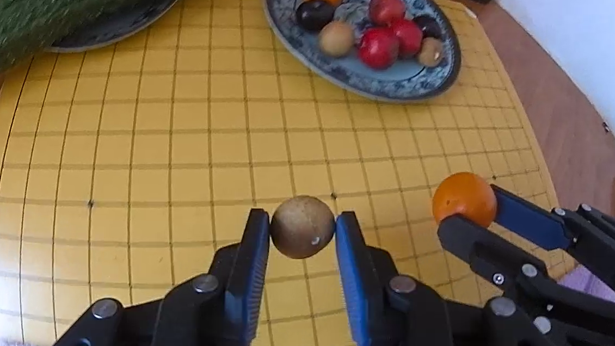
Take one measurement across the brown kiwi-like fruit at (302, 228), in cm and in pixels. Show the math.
Actual size ~ 2.2 cm
Endpoints: (288, 199), (315, 253)
Size in pixels = sqrt((315 - 288)**2 + (253 - 199)**2) = 60 px
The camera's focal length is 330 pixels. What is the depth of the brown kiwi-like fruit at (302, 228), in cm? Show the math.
Depth = focal length * actual size / size in pixels = 330 * 2.2 / 60 = 12.1 cm
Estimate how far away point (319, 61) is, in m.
0.231
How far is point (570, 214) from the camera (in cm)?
12.7
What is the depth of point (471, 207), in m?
0.137
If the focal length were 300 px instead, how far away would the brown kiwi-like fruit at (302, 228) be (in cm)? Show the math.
Depth = focal length * actual size / size in pixels = 300 * 2.2 / 60 = 11.0 cm
